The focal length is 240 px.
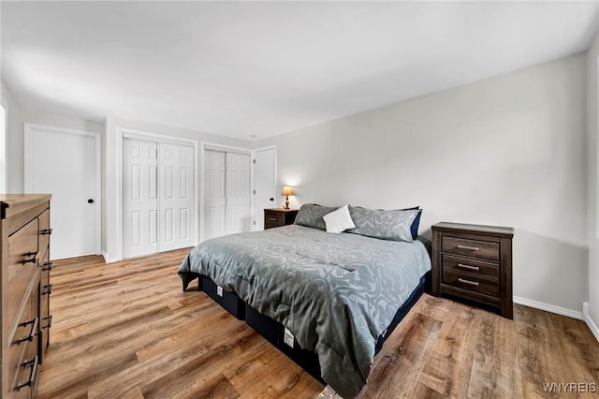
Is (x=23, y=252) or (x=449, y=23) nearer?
(x=23, y=252)

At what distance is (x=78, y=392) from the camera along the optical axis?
4.23 feet

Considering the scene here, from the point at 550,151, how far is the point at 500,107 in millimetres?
593

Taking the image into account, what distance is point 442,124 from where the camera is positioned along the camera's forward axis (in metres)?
2.70

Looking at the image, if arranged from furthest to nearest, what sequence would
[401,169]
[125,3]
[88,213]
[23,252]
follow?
[88,213], [401,169], [125,3], [23,252]

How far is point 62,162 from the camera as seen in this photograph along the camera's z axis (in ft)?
11.8

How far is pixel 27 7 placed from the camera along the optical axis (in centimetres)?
146

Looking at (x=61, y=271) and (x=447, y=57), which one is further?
(x=61, y=271)

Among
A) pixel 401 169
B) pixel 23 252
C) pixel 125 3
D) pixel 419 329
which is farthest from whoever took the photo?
pixel 401 169

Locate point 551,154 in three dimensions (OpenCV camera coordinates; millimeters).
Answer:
(2254, -406, 2111)

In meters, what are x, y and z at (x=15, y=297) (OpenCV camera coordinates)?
(-0.97, 0.33, 0.81)

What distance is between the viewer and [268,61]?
2080 mm

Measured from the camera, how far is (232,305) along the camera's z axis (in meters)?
2.08

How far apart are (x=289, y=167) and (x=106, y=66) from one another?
2.91m

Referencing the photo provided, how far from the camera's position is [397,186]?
10.1ft

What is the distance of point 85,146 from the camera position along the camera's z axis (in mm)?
3791

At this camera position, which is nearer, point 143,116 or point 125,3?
point 125,3

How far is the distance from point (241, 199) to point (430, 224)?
12.2ft

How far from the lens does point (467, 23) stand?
164 cm

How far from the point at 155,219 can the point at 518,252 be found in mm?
4883

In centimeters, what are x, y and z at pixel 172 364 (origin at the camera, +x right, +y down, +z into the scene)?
(-81, 105, 150)

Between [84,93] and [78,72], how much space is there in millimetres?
562

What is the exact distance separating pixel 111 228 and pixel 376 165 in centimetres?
398
